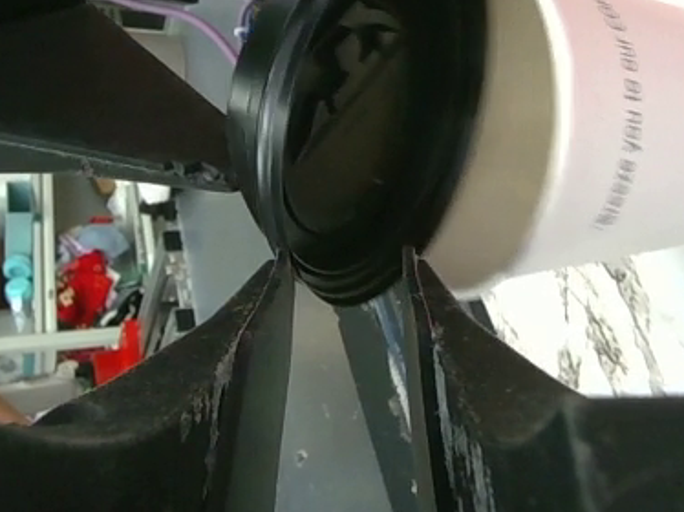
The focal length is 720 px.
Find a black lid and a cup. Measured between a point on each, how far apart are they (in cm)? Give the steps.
Black lid: at (361, 68), depth ≈ 14.7 cm
Cup: at (646, 125), depth ≈ 15.3 cm
Gap across the image ≈ 6.2 cm
Depth gap = 15.3 - 14.7 = 0.6 cm
Total distance = √(gap across the image² + depth gap²) = √(6.2² + 0.6²) = 6.2 cm
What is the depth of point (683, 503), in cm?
3.1
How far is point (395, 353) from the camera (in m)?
0.43
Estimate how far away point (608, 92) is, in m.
0.15
